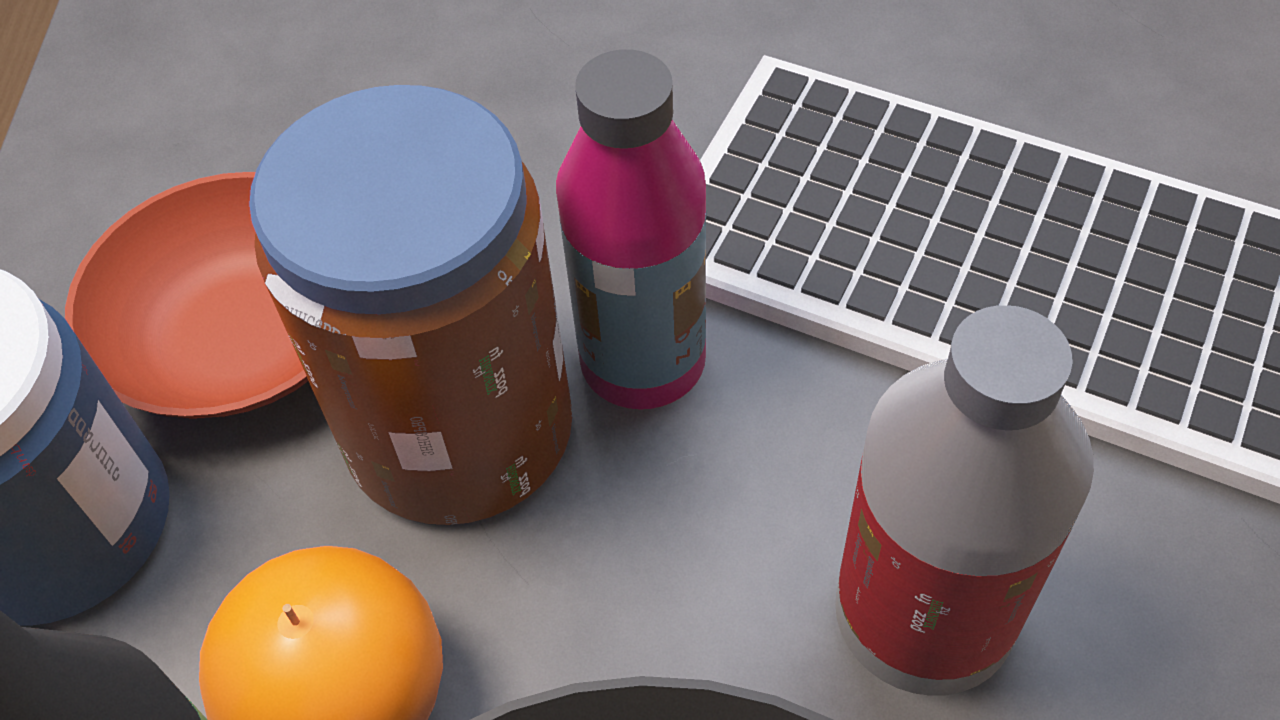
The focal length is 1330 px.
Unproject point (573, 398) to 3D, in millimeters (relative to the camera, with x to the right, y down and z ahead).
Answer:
(-26, 15, 524)

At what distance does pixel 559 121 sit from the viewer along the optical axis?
60.9 centimetres

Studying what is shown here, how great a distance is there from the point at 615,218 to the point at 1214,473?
0.791ft

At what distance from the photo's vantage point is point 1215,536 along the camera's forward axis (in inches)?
18.90

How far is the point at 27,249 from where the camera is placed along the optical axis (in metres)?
0.58

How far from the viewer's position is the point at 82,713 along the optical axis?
0.28 meters

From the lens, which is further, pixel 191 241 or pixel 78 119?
pixel 78 119

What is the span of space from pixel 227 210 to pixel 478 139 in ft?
0.65

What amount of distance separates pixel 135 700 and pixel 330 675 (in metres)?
0.10

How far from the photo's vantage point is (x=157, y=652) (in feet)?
1.55

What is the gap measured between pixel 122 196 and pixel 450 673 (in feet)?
0.91

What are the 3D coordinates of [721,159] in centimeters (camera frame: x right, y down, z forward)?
(3.5, -8.5, 56.9)

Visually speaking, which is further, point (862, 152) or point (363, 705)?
point (862, 152)

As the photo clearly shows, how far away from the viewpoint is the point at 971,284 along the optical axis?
0.53 m

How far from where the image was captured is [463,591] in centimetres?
48.0

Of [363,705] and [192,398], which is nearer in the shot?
[363,705]

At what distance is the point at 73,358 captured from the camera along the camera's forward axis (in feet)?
1.41
